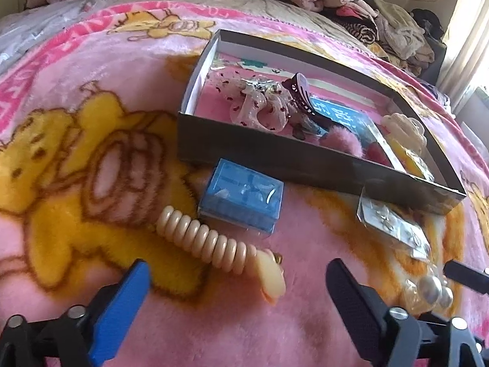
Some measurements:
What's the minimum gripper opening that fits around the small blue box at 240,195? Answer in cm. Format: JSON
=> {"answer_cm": 4.2}
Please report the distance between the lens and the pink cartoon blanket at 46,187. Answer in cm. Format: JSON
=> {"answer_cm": 12.3}
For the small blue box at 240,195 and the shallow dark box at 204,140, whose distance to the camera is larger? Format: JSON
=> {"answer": "shallow dark box"}
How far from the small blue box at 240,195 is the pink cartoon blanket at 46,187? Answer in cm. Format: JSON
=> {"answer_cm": 12.6}
